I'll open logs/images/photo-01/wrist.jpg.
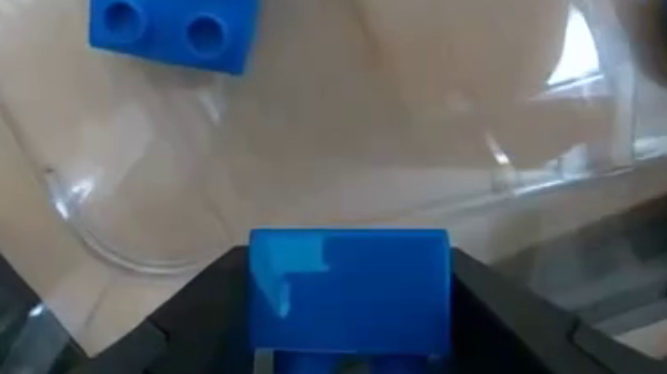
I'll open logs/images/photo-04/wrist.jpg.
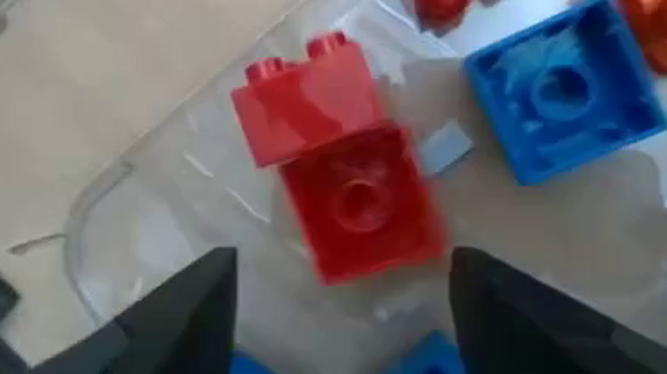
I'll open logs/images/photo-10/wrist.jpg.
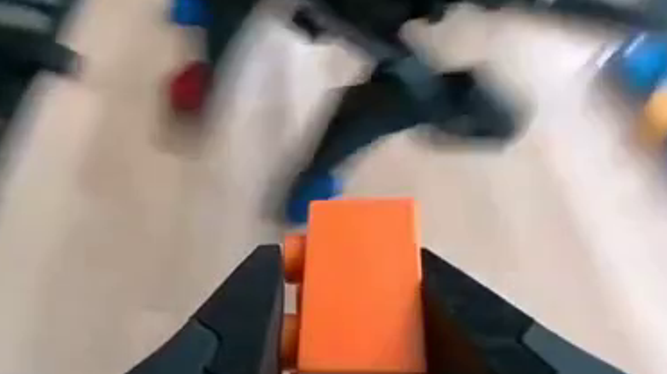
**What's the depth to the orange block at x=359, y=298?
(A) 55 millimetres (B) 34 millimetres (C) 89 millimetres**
C

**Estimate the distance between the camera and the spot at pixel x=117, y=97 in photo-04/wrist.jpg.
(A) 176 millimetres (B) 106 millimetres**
A

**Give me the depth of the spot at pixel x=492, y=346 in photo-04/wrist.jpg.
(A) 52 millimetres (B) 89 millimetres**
B

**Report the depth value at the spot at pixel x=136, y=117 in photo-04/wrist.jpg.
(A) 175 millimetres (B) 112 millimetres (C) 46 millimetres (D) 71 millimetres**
A

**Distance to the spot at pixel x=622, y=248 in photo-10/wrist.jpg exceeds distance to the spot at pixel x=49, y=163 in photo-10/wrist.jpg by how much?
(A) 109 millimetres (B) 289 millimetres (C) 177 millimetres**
A

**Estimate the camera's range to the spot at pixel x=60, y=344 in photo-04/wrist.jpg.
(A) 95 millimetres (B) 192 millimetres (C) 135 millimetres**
B

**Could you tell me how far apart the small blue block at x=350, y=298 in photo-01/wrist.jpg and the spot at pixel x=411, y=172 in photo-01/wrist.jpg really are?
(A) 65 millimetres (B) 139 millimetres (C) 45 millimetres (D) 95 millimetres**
A

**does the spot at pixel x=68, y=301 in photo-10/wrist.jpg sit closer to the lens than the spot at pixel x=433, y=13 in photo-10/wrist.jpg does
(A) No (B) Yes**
A

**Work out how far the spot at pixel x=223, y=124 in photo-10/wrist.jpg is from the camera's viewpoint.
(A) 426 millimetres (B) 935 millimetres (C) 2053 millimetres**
A

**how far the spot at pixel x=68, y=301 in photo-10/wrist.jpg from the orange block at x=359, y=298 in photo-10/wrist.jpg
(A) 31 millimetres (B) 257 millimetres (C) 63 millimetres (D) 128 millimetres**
B

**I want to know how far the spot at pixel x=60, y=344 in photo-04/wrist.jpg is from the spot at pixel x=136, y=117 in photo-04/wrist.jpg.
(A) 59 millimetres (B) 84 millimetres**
B

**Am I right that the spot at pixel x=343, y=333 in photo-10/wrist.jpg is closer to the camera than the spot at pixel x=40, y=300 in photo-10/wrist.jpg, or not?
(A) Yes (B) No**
A

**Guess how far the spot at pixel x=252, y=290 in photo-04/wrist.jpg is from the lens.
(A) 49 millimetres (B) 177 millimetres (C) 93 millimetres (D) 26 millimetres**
B

